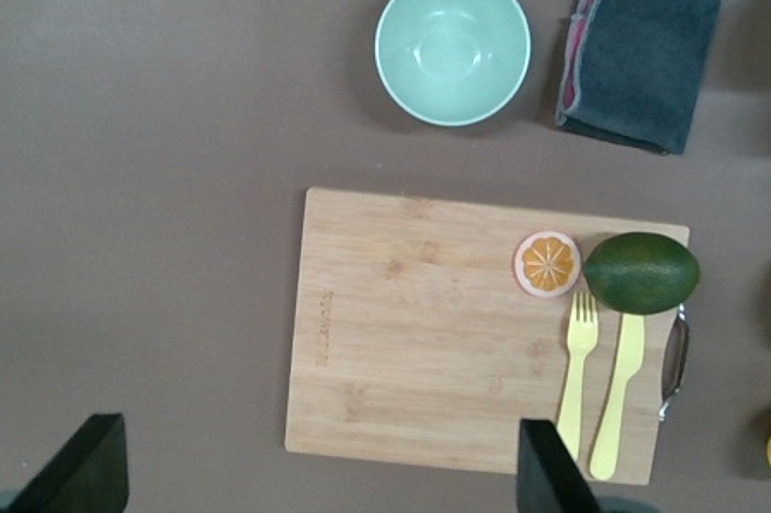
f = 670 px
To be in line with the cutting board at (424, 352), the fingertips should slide 6.0 cm to the right.
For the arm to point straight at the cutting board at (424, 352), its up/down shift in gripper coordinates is 12.9 cm down.
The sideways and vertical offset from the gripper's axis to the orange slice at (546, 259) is 16.3 cm to the right and 4.4 cm down.
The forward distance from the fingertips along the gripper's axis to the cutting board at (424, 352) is 40.9 cm.
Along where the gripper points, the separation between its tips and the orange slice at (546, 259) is 40.2 cm.
